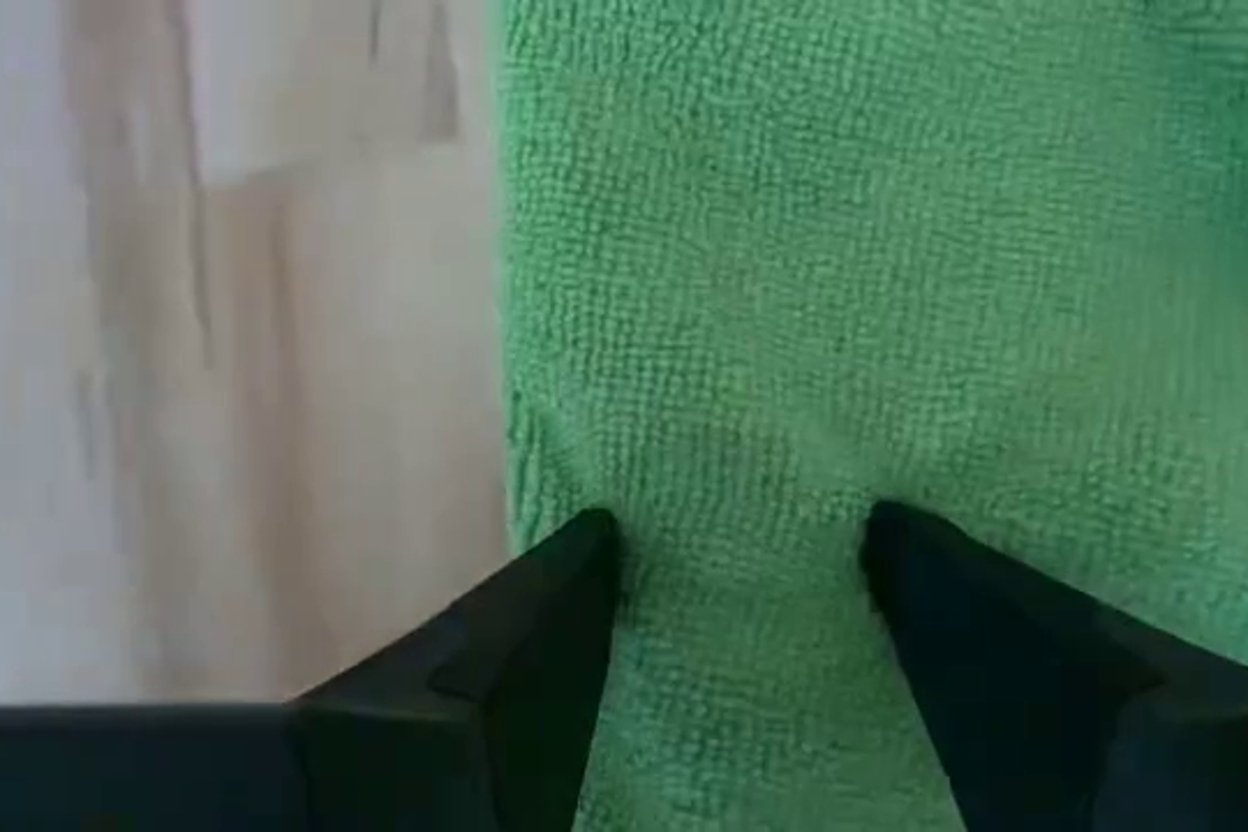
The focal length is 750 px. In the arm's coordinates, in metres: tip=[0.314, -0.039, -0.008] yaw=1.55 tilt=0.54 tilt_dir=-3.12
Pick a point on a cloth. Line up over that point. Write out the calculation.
Cloth: at (964, 257)
Where the gripper would land: (753, 542)
Gap right in the picture ≈ 0.031 m
Gap up in the picture ≈ 0.041 m
Picture right, in the arm's axes = (cos(yaw), sin(yaw)) = (cos(1.55), sin(1.55)) = (0.021, 1.000)
Picture up, in the arm's axes = (-sin(yaw), cos(yaw)) = (-1.000, 0.021)
Move = gap right × picture right + gap up × picture up = 0.031 × (0.021, 1.000) + 0.041 × (-1.000, 0.021) = (-0.040, 0.032) m
Goal = tip + move = (0.314, -0.039) + (-0.040, 0.032) = (0.274, -0.007) m
Distance to move = √((-0.040)² + 0.032²) = 0.051 m
Lined up before the move (within 0.02 m)? 0.051 ≥ 0.02, so no
